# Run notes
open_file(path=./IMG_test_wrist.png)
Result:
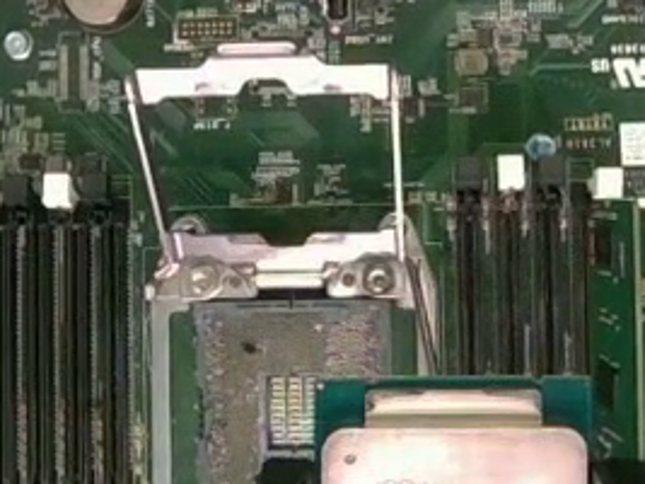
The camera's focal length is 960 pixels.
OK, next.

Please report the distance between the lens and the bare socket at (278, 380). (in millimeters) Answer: About 258 mm.
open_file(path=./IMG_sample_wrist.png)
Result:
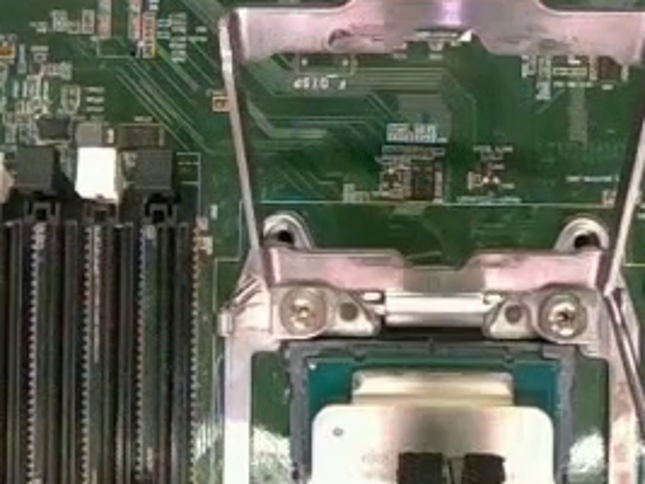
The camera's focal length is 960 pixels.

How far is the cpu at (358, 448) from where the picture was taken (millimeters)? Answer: It's roughly 165 mm from the lens.
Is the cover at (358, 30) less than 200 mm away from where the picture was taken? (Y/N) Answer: Y
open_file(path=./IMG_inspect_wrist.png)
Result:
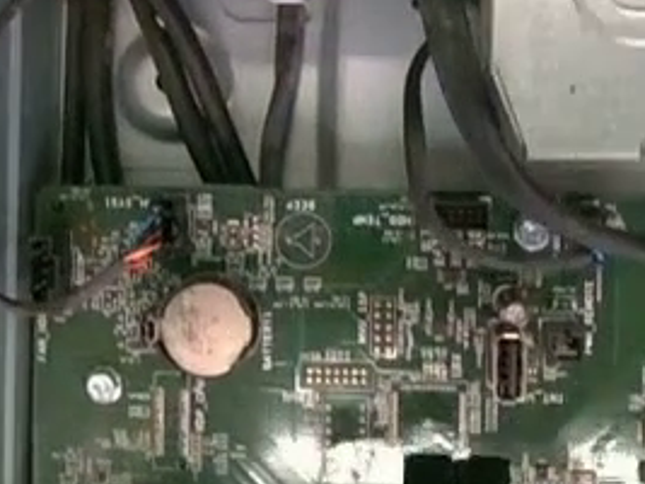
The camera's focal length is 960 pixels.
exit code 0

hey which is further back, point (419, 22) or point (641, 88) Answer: Point (419, 22) is the more distant one.
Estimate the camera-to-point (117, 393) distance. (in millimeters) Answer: 221 mm, roughly.
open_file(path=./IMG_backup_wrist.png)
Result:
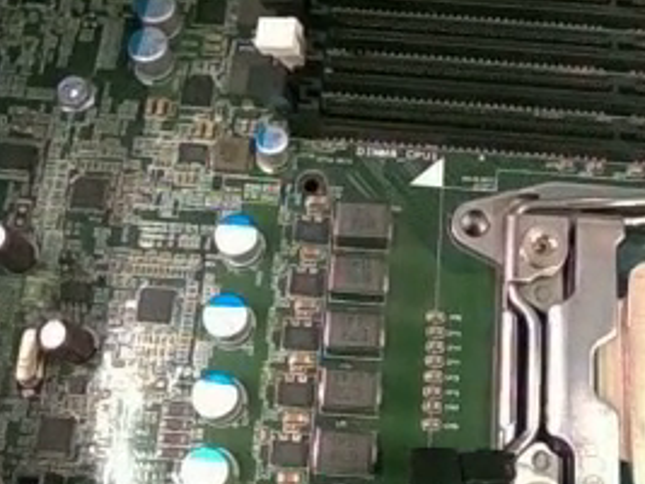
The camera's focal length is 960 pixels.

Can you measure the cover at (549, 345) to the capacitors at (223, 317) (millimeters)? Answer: About 59 mm apart.
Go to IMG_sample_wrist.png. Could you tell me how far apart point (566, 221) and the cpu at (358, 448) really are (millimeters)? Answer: Approximately 55 mm.
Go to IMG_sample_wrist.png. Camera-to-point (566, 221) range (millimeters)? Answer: That's 175 mm.
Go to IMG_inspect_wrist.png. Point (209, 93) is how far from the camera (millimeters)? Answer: I'd estimate 223 mm.
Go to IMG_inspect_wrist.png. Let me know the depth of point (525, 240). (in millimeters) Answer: About 210 mm from the camera.
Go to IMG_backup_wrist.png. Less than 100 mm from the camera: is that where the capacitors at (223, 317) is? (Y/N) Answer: N
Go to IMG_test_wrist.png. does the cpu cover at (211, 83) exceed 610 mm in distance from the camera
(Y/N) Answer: N
